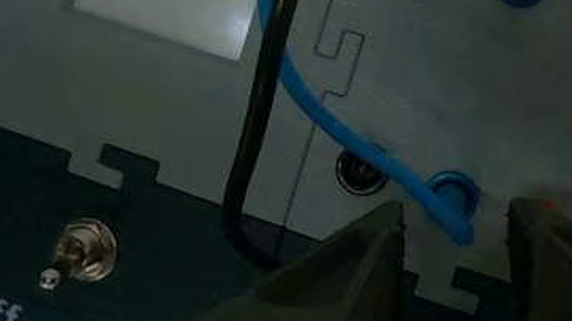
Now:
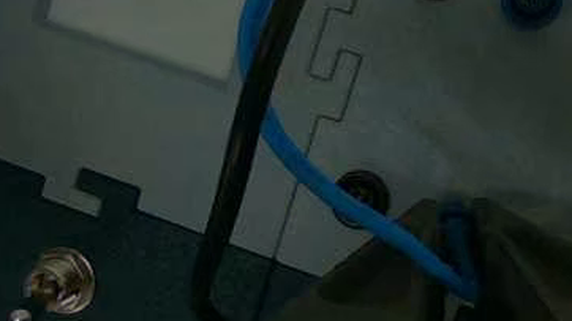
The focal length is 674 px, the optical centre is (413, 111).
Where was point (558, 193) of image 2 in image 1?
[547, 160]
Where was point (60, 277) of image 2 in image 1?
[86, 244]
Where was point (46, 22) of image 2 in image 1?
[73, 9]
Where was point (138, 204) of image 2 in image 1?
[157, 177]
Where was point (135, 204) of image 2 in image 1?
[154, 177]
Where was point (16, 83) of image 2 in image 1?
[45, 65]
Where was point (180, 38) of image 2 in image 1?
[197, 22]
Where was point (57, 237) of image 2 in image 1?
[82, 210]
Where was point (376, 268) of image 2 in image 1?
on the gripper
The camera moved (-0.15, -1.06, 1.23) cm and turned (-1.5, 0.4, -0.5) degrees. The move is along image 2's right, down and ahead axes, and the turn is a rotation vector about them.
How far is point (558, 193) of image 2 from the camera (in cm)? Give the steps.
In image 1: (547, 160)
Lens distortion: small
Corrected for the turn = (547, 160) rotated by (1.5, -0.4, 0.5) degrees = (542, 143)
Disparity in y = 143 - 193 = -50 px
Pixels from centre = 143 - 111 = 32 px
Depth = (focal length * move down - pixels from centre * move ahead) / disparity = (674 * (-1.06) - 32 * 1.23) / (-50) = (-714.44 - 39.36) / (-50) = -753.8 / (-50) = 15.1 cm
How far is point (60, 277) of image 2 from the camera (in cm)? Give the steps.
In image 1: (86, 244)
Lens distortion: small
Corrected for the turn = (86, 244) rotated by (1.5, -0.4, 0.5) degrees = (81, 223)
Disparity in y = 223 - 277 = -54 px
Pixels from centre = 223 - 111 = 112 px
Depth = (focal length * move down - pixels from centre * move ahead) / disparity = (674 * (-1.06) - 112 * 1.23) / (-54) = (-714.44 - 137.76) / (-54) = -852.2 / (-54) = 15.8 cm
